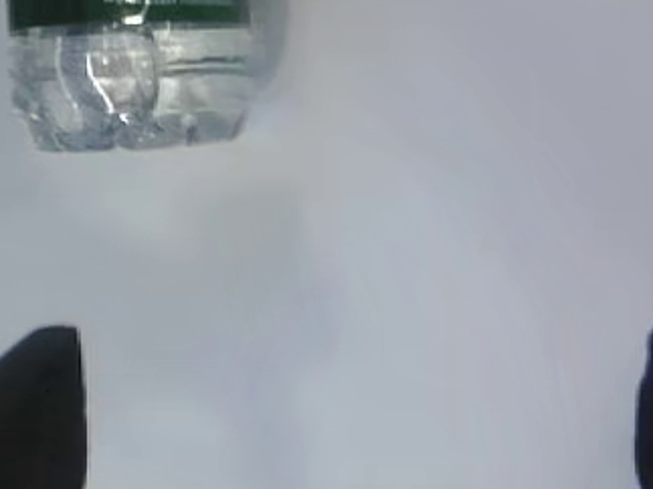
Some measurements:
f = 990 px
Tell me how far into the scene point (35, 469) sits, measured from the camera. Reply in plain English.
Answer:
Roughly 10.7 cm.
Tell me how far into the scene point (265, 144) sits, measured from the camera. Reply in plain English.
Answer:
Roughly 28.1 cm.
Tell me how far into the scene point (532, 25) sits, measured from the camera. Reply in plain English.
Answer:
Roughly 25.9 cm.
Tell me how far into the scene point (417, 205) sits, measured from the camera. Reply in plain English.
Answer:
Roughly 27.5 cm.
